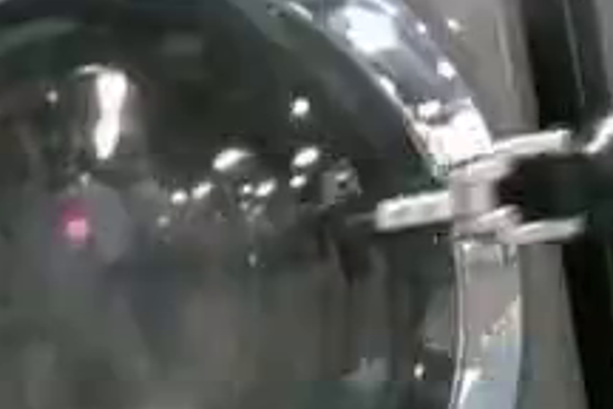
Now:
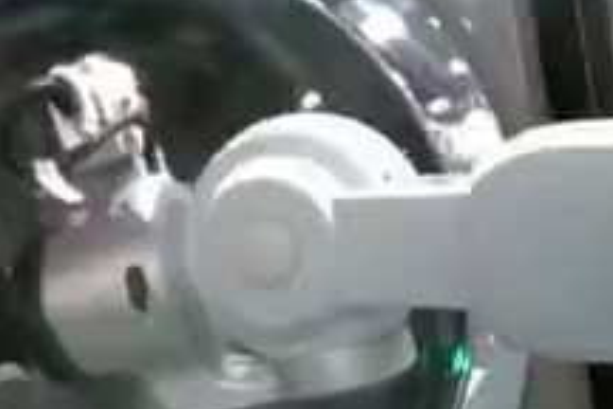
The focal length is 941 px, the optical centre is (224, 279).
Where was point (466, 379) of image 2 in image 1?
[461, 380]
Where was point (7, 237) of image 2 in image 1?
[4, 246]
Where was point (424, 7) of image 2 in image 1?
[412, 13]
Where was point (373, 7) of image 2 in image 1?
[361, 15]
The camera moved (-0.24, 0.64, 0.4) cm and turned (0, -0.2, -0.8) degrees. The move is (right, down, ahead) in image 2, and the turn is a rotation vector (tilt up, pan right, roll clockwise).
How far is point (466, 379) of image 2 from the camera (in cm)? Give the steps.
Match in image 1: (461, 380)
Lens distortion: small
Corrected for the turn = (461, 380) rotated by (0, 0.2, 0.8) degrees = (463, 383)
Parallax in y = 383 − 379 = 4 px, too small to triangulate
Depth by eye ≈ 62.8 cm
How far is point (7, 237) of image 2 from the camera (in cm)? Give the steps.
Match in image 1: (4, 246)
Lens distortion: small
Corrected for the turn = (4, 246) rotated by (0, 0.2, 0.8) degrees = (8, 243)
Parallax in y = 243 − 237 = 6 px, too small to triangulate
Depth by eye ≈ 57.8 cm
